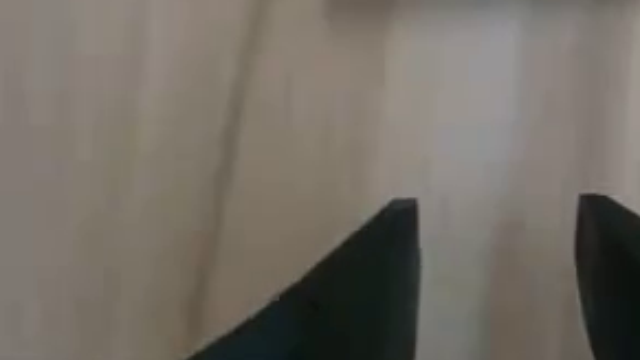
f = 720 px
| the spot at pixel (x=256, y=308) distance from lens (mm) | 137 |
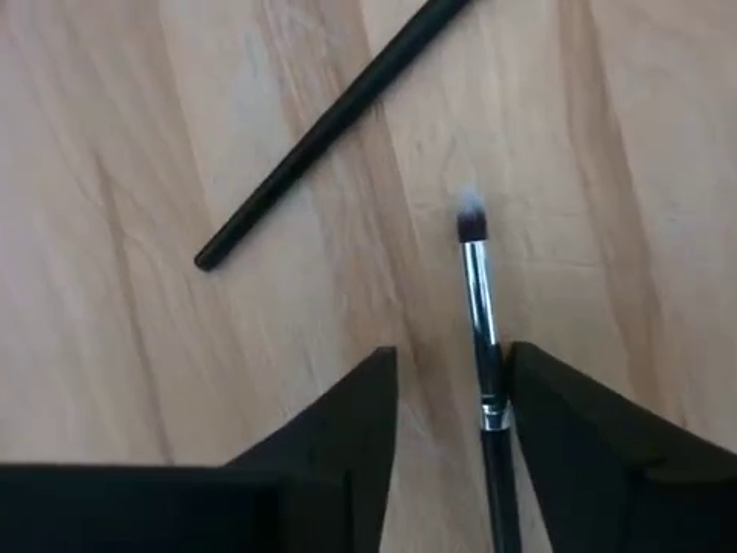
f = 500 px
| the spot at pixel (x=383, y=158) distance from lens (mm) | 107 |
